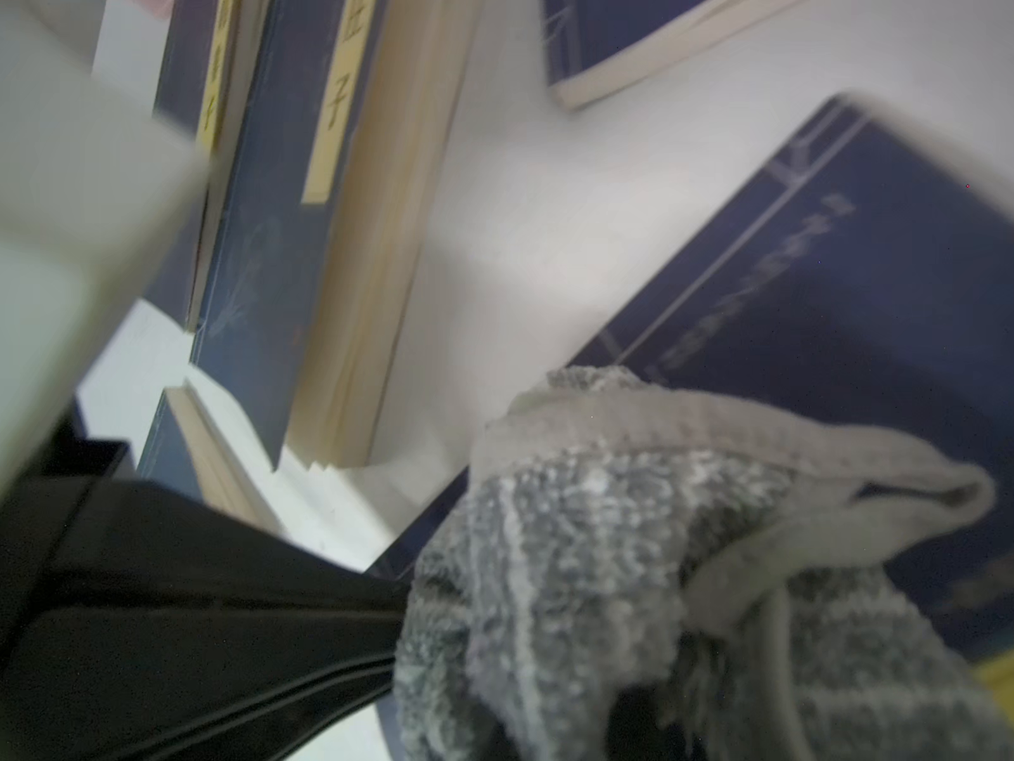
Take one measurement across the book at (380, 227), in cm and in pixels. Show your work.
Real size ≈ 2.7 cm
Edges: (341, 218), (422, 238)
Apparent size = √((422 - 341)² + (238 - 218)²) = 83 px
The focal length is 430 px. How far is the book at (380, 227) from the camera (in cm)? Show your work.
Distance from the camera = focal length · real size / apparent size = 430 · 2.7 / 83 = 14.0 cm
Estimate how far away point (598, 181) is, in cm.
11.3
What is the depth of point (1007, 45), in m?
0.08
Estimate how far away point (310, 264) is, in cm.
14.2
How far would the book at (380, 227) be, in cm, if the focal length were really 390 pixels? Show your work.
Distance from the camera = focal length · real size / apparent size = 390 · 2.7 / 83 = 12.7 cm
